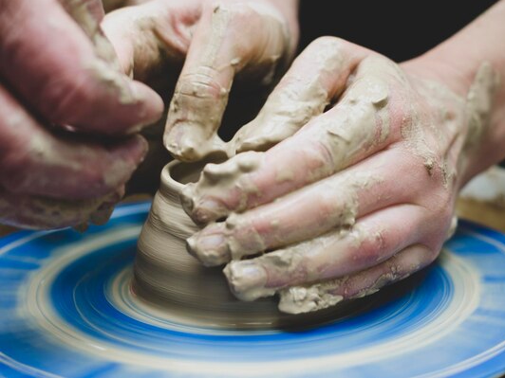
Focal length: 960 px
The camera is separated from the point at (29, 131) by 289mm.
The z-distance from the camera to the clay vessel near (193, 279) is 365mm.
Of the point at (444, 71) and the point at (86, 135), the one nearer the lens is the point at (86, 135).
